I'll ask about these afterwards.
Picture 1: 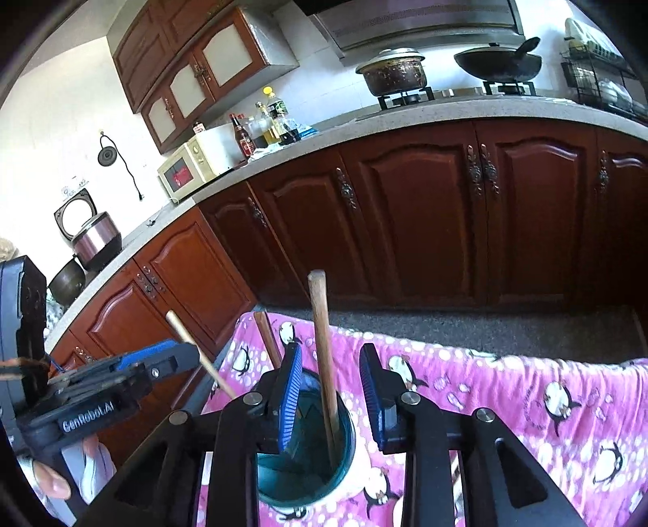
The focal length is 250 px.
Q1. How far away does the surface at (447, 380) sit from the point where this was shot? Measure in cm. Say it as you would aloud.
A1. Twenty-four centimetres

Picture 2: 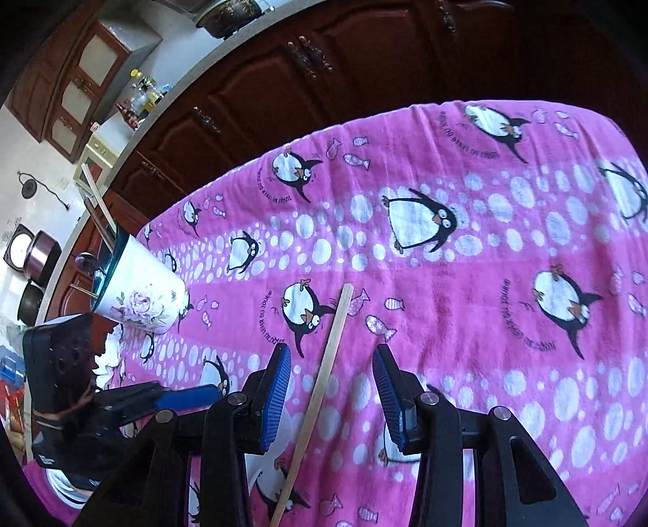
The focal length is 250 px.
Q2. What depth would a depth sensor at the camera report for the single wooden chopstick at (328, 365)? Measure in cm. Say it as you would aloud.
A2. Sixteen centimetres

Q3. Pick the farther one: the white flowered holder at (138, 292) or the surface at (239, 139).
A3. The surface at (239, 139)

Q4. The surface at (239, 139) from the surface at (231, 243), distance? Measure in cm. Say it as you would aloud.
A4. Seventy-one centimetres

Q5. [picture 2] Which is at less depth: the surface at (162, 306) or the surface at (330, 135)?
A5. The surface at (330, 135)

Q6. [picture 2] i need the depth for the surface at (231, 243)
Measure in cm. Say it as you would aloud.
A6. Twenty-eight centimetres

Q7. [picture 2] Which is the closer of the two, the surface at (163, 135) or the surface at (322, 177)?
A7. The surface at (322, 177)

